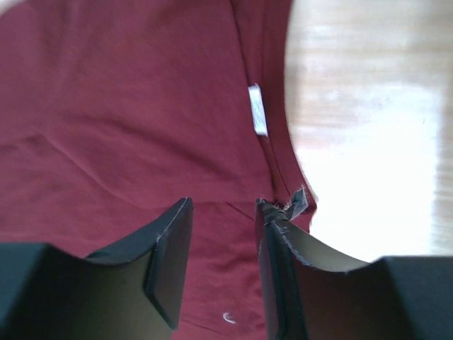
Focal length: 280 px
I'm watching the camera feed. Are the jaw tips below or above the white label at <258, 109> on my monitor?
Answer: below
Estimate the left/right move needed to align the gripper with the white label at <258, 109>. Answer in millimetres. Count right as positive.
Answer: +26
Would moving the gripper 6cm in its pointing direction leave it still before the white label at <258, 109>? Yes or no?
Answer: yes
